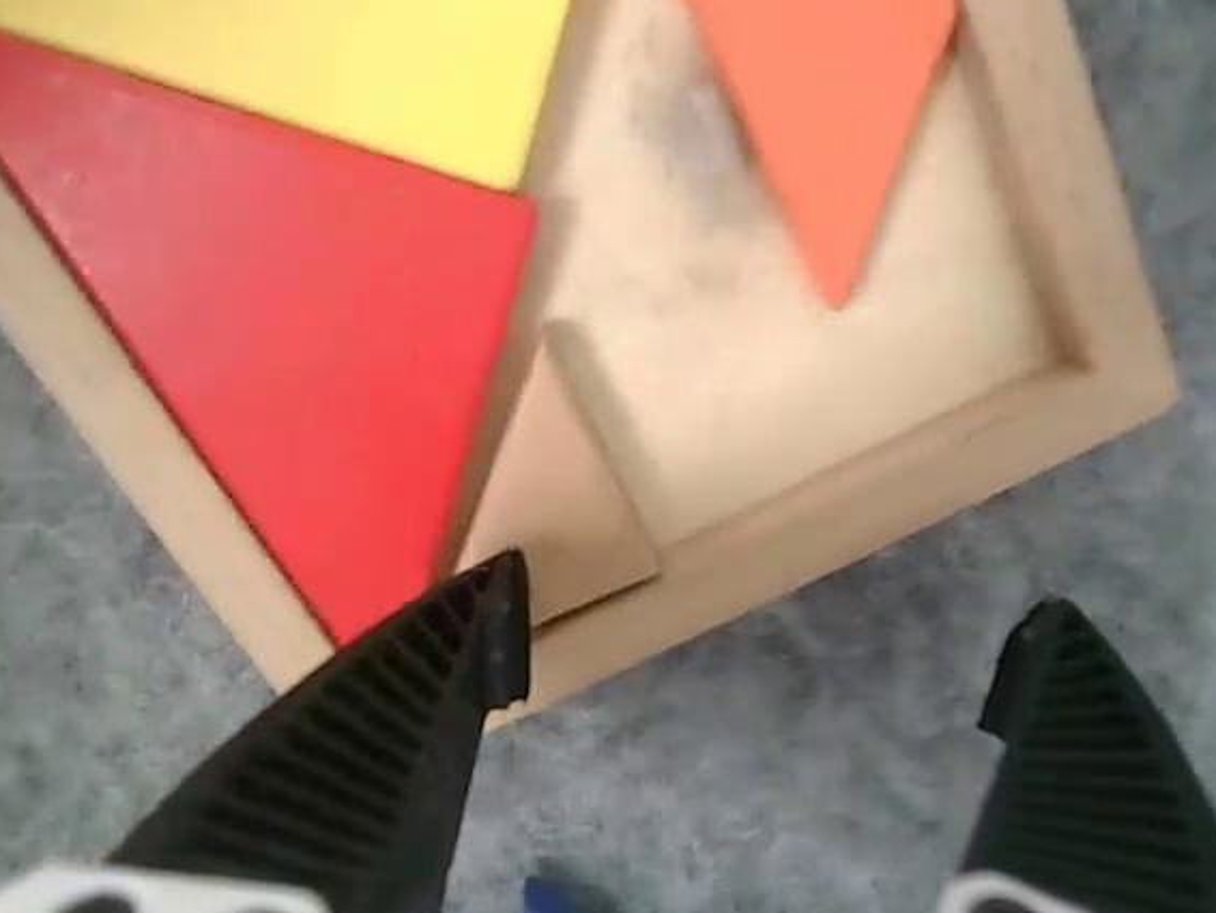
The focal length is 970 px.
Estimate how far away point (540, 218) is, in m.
0.12
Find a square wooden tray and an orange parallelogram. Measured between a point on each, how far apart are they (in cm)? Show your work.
Square wooden tray: pixel (866, 482), depth ≈ 12.6 cm
Orange parallelogram: pixel (813, 44), depth ≈ 10.6 cm
Gap across the image ≈ 5.0 cm
Depth gap = 12.6 - 10.6 = 2.0 cm
Straight-line distance = √(gap across the image² + depth gap²) = √(5.0² + 2.0²) = 5.4 cm
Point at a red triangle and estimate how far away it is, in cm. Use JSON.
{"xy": [256, 280], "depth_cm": 11.0}
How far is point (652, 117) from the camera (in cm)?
11.4
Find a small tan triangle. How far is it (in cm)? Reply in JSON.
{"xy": [559, 501], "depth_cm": 12.6}
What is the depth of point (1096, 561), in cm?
13.9
